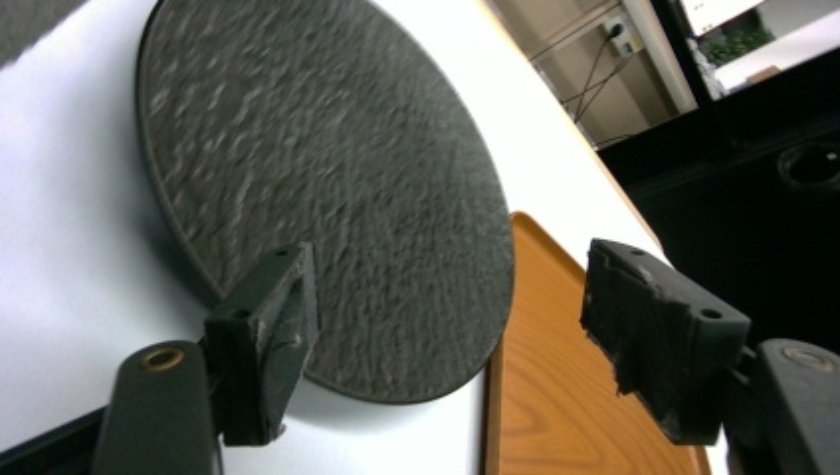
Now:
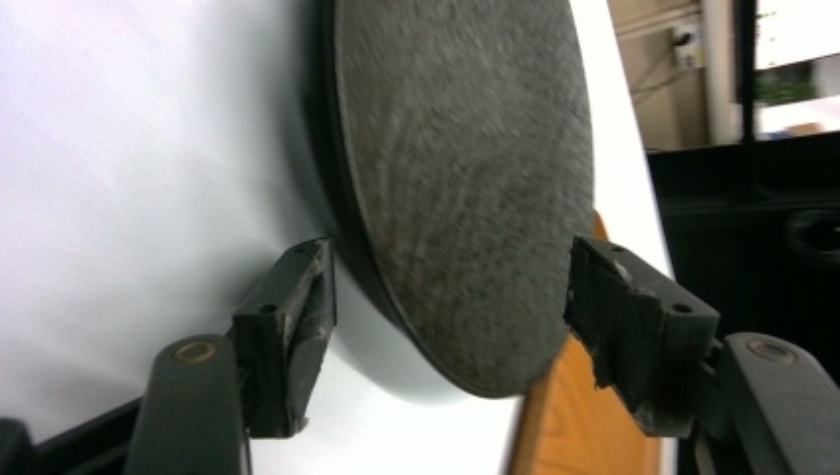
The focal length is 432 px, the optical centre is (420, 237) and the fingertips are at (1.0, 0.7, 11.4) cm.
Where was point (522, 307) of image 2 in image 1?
[441, 318]
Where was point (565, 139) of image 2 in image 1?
[458, 158]
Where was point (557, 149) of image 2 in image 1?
[452, 169]
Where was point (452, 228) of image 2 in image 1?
[337, 265]
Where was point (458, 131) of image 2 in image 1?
[326, 181]
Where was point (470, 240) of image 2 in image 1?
[362, 271]
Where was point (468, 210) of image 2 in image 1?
[354, 245]
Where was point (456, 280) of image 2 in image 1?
[351, 309]
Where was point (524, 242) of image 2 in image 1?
[431, 259]
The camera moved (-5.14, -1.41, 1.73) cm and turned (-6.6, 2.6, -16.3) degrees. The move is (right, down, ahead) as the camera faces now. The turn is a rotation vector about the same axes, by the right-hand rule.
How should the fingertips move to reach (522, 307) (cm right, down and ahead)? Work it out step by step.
Match in image 1: (441, 318)
Lens distortion: small
Corrected for the turn = (441, 318) rotated by (6.6, -2.6, 16.3) degrees = (405, 268)
Parallax in x = 405 − 522 = -117 px
Pixels from centre = 405 − 420 = -15 px
Depth = (focal length × move right − pixels from centre × move ahead) / parallax = (432 × (-5.14) − (-15) × 1.73) / (-117) = (-2220.48 − (-25.95)) / (-117) = -2194.53 / (-117) = 18.8 cm
Right of the camera = (x − centre x) × depth / focal length = (522 − 420) × 18.8 / 432 = 4.4 cm
Down from the camera = (y − centre y) × depth / focal length = (307 − 237) × 18.8 / 432 = 3.0 cm
Offset = (right, down, depth) − fingertips = (4.4, 3.0, 18.8) − (1.0, 0.7, 11.4) = (3.4, 2.3, 7.4) cm
Would the fingertips close on that exact spot? no
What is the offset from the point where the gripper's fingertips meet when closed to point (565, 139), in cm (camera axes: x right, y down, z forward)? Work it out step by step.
Match in image 1: (458, 158)
Lens distortion: small
Corrected for the turn = (458, 158) rotated by (6.6, -2.6, 16.3) degrees = (468, 118)
Parallax in x = 468 − 565 = -97 px
Pixels from centre = 468 − 420 = 48 px
Depth = (focal length × move right − pixels from centre × move ahead) / parallax = (432 × (-5.14) − 48 × 1.73) / (-97) = (-2220.48 − 83.04) / (-97) = -2303.52 / (-97) = 23.7 cm
Right of the camera = (x − centre x) × depth / focal length = (565 − 420) × 23.7 / 432 = 8.0 cm
Down from the camera = (y − centre y) × depth / focal length = (139 − 237) × 23.7 / 432 = -5.4 cm
Offset = (right, down, depth) − fingertips = (8.0, -5.4, 23.7) − (1.0, 0.7, 11.4) = (7.0, -6.1, 12.3) cm
Would the fingertips close on that exact spot? no
